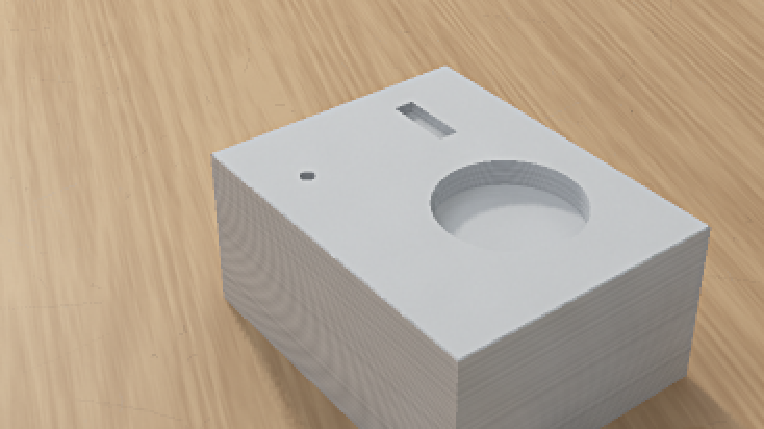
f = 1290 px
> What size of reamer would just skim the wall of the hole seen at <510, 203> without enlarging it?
5.2 cm
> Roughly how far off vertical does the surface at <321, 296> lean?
0°
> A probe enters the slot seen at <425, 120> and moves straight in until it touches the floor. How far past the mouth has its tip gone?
0.4 cm
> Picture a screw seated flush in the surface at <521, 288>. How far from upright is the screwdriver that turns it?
0°
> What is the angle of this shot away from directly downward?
55°
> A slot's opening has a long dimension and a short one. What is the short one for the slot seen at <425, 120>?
0.8 cm
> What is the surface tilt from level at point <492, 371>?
90°
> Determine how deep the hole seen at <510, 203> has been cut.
1.0 cm
